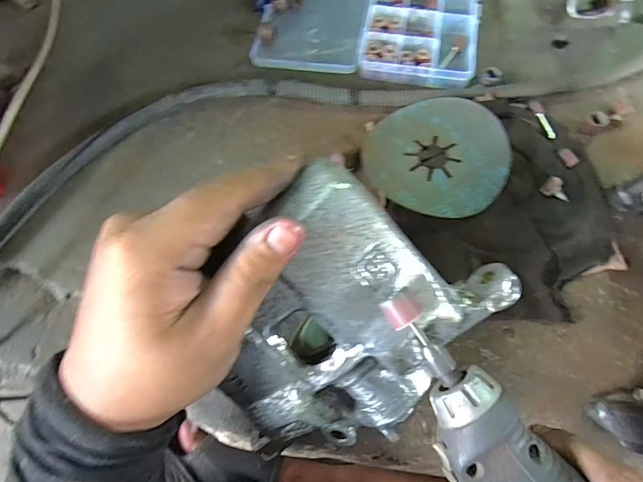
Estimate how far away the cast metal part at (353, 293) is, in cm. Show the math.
Edge pixels: (220, 389), (519, 281)
True size ~ 15.9 cm
Apparent size = sqrt((519 - 220)**2 + (389 - 281)**2) = 318 px
Focal length ~ 390 px
Distance from the camera = focal length * true size / apparent size = 390 * 15.9 / 318 = 19.5 cm
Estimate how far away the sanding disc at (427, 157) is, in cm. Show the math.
Edge pixels: (361, 157), (512, 157)
True size ~ 11.7 cm
Apparent size = 512 - 361 = 151 px
Distance from the camera = focal length * true size / apparent size = 390 * 11.7 / 151 = 30.2 cm
